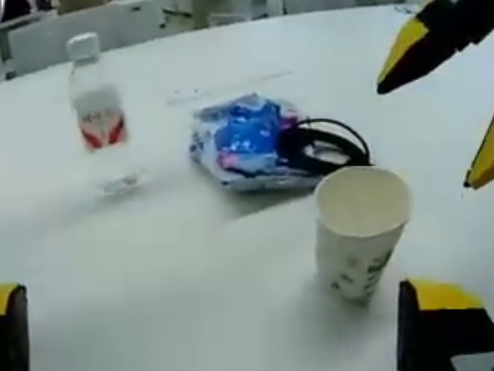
**Question:** After a left-right flip of the picture, where would the bottle seen at (96, 103) sit relative to the white paper cup: right or left?
(1) right
(2) left
**Answer:** 1

**Question:** Pushed sideways the long way to the frame's border, which border does the bottle seen at (96, 103) hit, left or right?
(1) right
(2) left
**Answer:** 1

**Question:** When adding a border on one side to centre the white paper cup, which side gets the border, left or right?
(1) right
(2) left
**Answer:** 1

